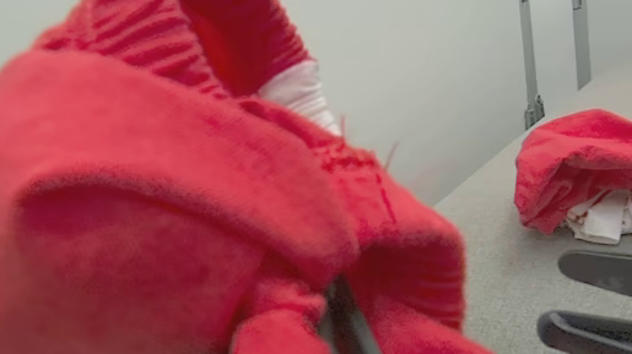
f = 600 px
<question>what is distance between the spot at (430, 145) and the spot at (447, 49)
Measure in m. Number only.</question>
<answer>0.20</answer>
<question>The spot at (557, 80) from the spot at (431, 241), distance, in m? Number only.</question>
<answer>1.47</answer>
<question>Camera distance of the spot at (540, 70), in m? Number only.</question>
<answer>1.46</answer>
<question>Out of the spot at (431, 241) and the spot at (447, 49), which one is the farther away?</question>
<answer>spot at (447, 49)</answer>
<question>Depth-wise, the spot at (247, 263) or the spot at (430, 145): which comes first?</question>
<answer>spot at (247, 263)</answer>
